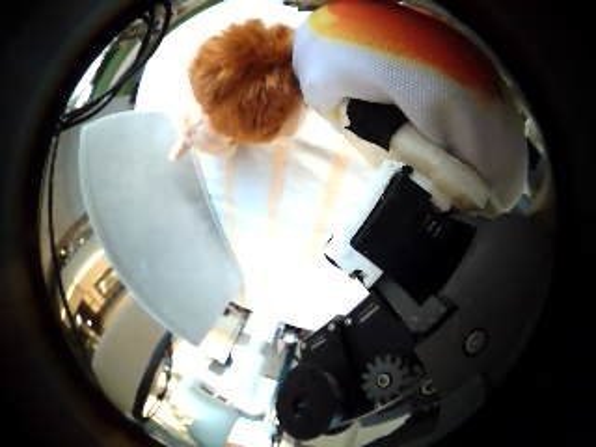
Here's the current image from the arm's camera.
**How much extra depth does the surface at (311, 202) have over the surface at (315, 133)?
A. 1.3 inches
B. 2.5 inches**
A. 1.3 inches

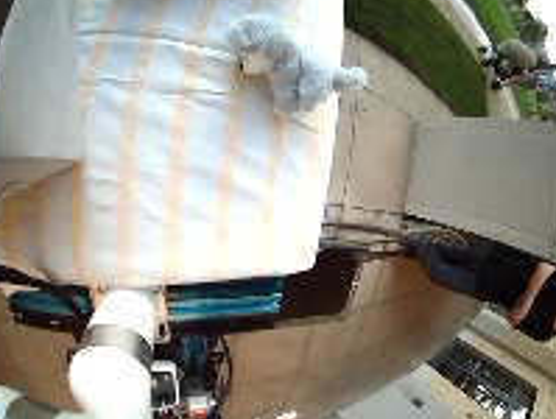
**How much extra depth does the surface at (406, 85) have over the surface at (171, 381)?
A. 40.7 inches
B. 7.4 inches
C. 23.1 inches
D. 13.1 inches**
A. 40.7 inches

